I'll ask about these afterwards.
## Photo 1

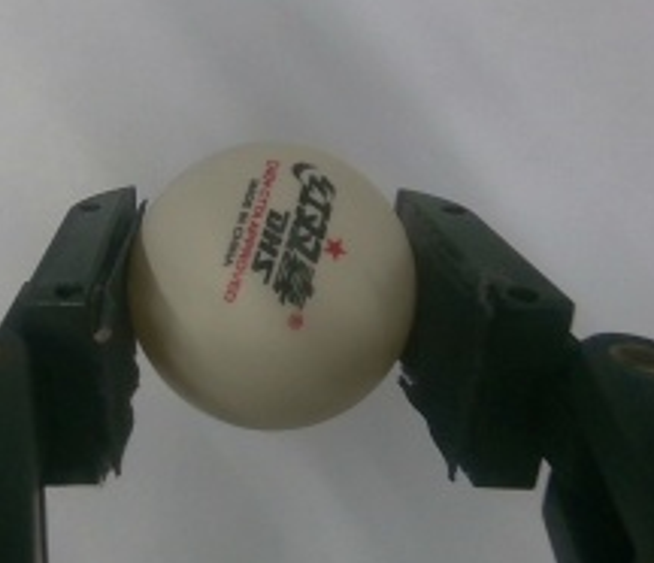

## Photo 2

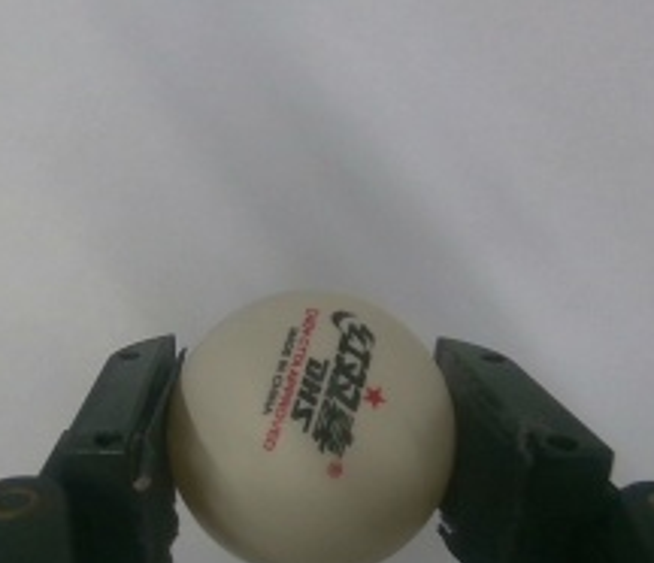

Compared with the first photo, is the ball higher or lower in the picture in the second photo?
lower
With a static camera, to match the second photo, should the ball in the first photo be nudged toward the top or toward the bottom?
toward the bottom
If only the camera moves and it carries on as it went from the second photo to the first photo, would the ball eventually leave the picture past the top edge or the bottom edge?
the top edge
